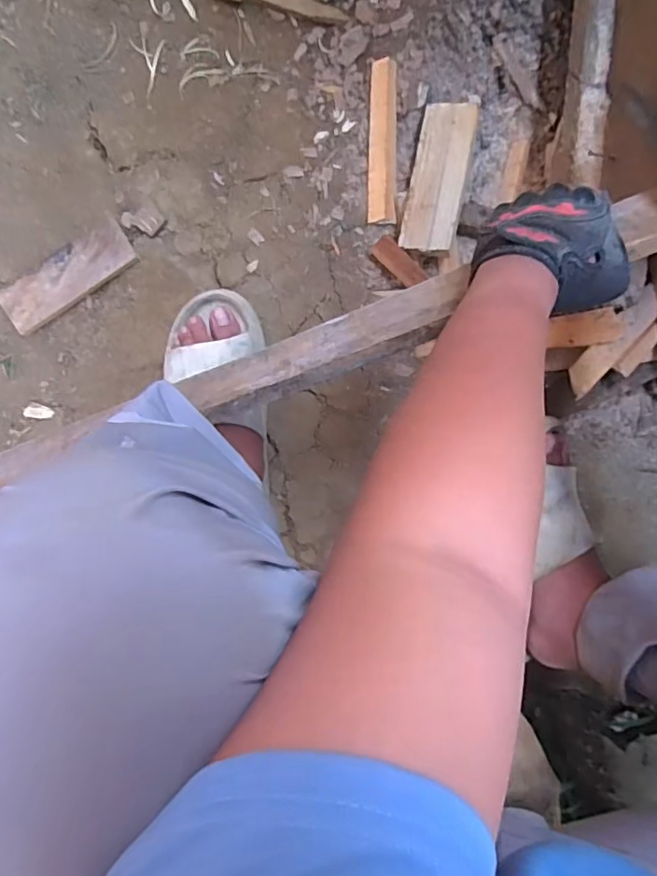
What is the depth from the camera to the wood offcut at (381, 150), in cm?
66.5
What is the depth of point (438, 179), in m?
0.638
